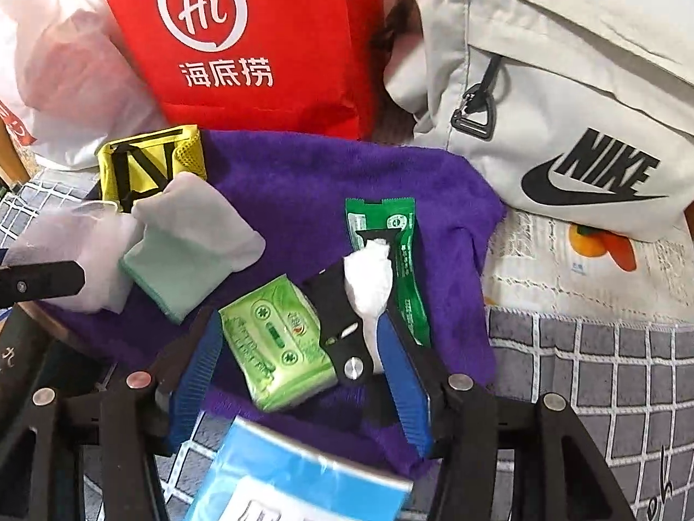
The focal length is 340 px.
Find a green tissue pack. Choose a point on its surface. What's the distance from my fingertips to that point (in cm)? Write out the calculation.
Where the fingertips would meet: at (302, 322), depth ≈ 12.9 cm
Green tissue pack: at (279, 344), depth ≈ 18.7 cm
Ahead = object depth - fingertip depth = 18.7 - 12.9 = 5.8 cm
Right of the fingertips ≈ -1.3 cm
Down from the fingertips ≈ 3.0 cm
Straight-line distance = sqrt(ahead^2 + right^2 + down^2) = sqrt(5.8^2 + (-1.3)^2 + 3.0^2) = 6.7 cm
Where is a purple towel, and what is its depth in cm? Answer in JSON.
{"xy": [315, 185], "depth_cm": 28.1}
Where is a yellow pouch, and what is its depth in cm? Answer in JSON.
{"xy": [154, 166], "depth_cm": 28.5}
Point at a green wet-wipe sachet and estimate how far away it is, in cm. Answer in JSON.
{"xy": [410, 272], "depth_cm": 21.5}
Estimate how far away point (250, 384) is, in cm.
17.8
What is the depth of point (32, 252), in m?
0.192
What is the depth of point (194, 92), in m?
0.294
